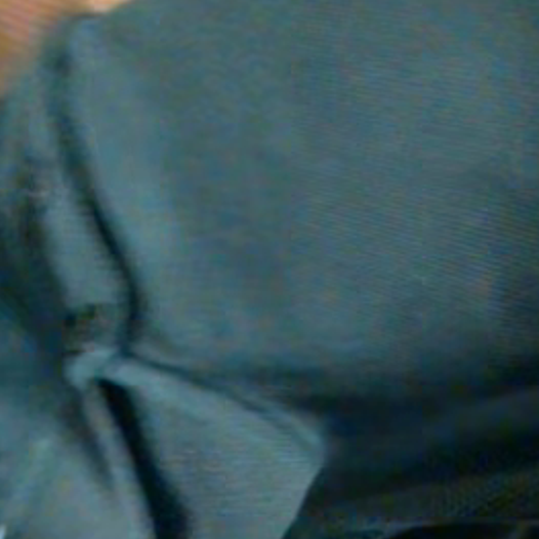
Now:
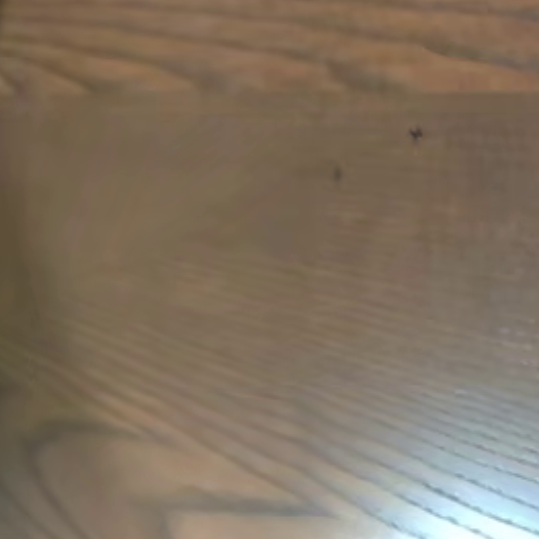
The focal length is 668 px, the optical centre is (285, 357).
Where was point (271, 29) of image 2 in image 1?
out of view
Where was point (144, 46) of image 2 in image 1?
out of view
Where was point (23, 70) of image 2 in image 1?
out of view
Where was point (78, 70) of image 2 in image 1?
out of view
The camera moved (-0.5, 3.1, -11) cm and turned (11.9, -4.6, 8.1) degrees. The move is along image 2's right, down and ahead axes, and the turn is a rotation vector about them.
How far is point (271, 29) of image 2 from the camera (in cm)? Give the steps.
Match in image 1: out of view, so can't triangulate
Depth by eye ≈ 30.9 cm
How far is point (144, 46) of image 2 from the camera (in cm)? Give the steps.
Match in image 1: out of view, so can't triangulate
Depth by eye ≈ 35.6 cm
